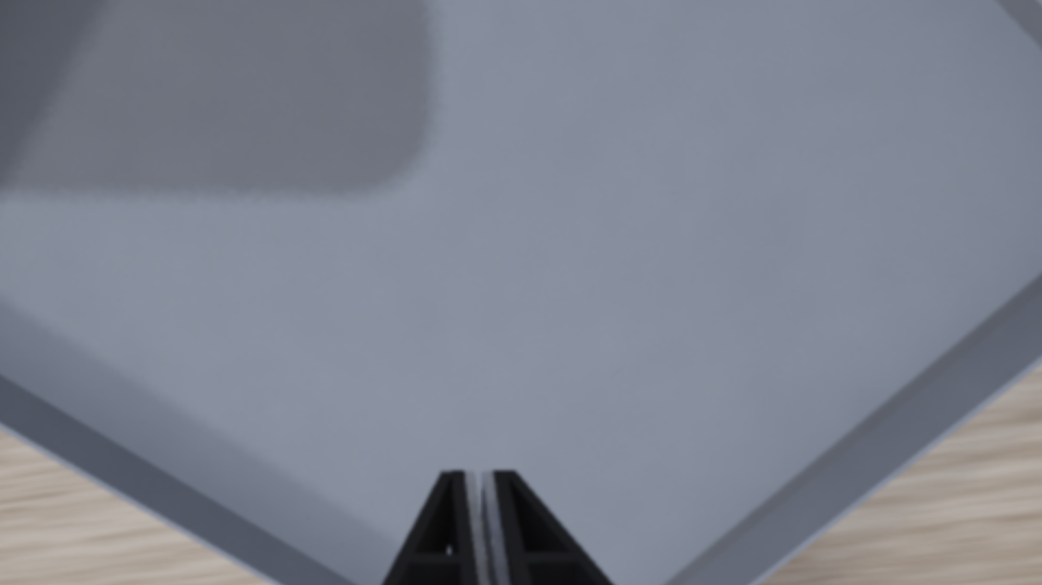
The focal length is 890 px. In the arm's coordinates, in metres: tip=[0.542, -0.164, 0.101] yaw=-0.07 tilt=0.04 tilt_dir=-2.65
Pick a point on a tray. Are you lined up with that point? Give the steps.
Tray: at (490, 192)
Going straight down, the gripper lands at: (458, 220)
Gap right in the picture ≈ 0.008 m
Gap up in the picture ≈ 0.009 m
Picture right, in the arm's axes = (cos(yaw), sin(yaw)) = (cos(-0.07), sin(-0.07)) = (0.998, -0.070)
Picture up, in the arm's axes = (-sin(yaw), cos(yaw)) = (0.070, 0.998)
Move = gap right × picture right + gap up × picture up = 0.008 × (0.998, -0.070) + 0.009 × (0.070, 0.998) = (0.009, 0.008) m
Target = tip + move = (0.542, -0.164) + (0.009, 0.008) = (0.551, -0.156) m
Length of the move = √(0.009² + 0.008²) = 0.012 m
Lined up (within 0.02 m)? 0.012 < 0.02, so yes
